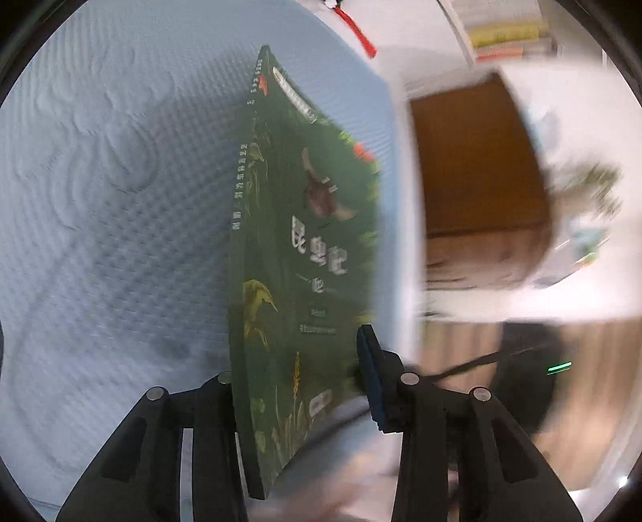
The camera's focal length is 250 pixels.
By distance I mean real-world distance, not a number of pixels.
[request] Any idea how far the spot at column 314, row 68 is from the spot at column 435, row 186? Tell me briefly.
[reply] Just about 0.33 m.
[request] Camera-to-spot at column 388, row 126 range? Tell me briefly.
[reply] Maybe 0.37 m.
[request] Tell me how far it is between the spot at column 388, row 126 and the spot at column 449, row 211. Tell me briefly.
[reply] approx 0.20 m
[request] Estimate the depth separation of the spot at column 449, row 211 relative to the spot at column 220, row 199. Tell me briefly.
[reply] 0.27 m.
